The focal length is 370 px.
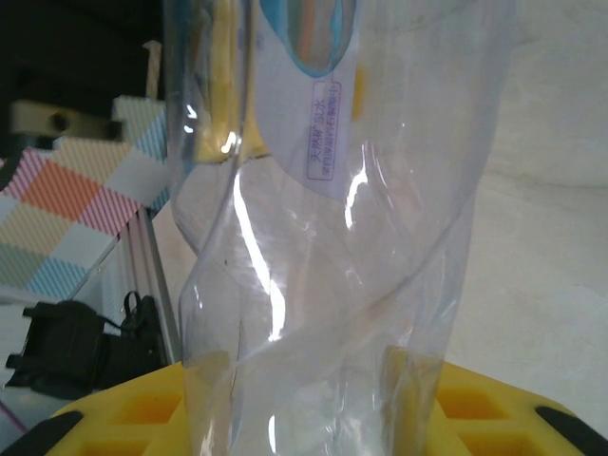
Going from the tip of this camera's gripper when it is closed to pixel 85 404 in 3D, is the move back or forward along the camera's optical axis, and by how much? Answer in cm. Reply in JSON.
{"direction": "back", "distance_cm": 2.7}

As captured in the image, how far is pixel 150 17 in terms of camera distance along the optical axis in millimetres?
127

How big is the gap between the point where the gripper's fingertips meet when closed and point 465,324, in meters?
0.199

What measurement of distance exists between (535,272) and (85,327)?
0.414 m

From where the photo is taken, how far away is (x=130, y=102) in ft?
1.848

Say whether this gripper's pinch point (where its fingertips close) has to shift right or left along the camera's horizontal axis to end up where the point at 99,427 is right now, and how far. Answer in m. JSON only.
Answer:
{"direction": "left", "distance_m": 0.033}

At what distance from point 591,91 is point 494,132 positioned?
0.065m

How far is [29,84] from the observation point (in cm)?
10.5

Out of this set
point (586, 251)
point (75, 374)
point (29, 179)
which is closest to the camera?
point (586, 251)

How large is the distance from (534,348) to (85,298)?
2.282ft

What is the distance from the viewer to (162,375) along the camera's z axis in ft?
0.251

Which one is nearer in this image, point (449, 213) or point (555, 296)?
point (555, 296)

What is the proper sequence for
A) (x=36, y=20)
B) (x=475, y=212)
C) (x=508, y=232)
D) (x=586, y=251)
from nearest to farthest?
(x=36, y=20) → (x=586, y=251) → (x=508, y=232) → (x=475, y=212)

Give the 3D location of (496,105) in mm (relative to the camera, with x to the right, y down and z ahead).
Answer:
(162, -102, 305)

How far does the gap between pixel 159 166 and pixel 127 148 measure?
0.059 m

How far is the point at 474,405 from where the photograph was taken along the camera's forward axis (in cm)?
7.0

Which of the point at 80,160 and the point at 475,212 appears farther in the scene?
the point at 80,160

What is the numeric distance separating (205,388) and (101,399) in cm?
1.9

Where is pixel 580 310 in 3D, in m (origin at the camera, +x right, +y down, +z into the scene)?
(0.165, 0.048, 0.217)

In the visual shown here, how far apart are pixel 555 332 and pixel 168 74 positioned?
9.81 inches

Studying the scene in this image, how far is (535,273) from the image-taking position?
0.786 feet

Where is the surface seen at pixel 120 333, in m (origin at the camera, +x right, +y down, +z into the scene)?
(-0.256, 0.149, 0.529)

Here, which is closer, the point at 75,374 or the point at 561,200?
the point at 561,200

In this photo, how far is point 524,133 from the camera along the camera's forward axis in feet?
0.922

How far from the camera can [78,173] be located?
0.595 meters

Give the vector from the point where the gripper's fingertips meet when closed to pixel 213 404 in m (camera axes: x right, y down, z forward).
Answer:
(-0.018, -0.001, -0.021)

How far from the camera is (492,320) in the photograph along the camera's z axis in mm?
245
